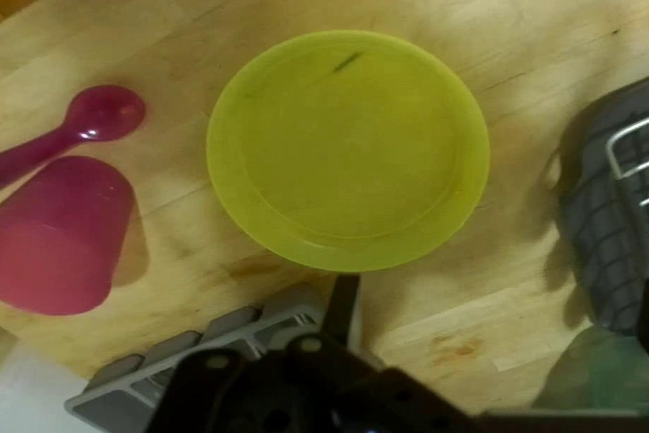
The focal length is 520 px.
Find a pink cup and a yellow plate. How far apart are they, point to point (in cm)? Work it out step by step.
Pink cup: at (52, 238), depth ~ 28.6 cm
Yellow plate: at (350, 149), depth ~ 35.7 cm
Offset across the image ~ 16.8 cm
Depth offset = 35.7 - 28.6 = 7.1 cm
Distance = sqrt(offset across the image**2 + depth offset**2) = sqrt(16.8**2 + 7.1**2) = 18.2 cm
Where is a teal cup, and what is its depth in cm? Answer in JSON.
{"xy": [623, 380], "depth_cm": 42.2}
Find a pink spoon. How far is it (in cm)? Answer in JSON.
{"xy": [101, 113], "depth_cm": 30.9}
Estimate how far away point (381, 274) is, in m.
0.438
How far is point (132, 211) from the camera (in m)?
0.378
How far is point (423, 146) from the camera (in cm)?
35.9
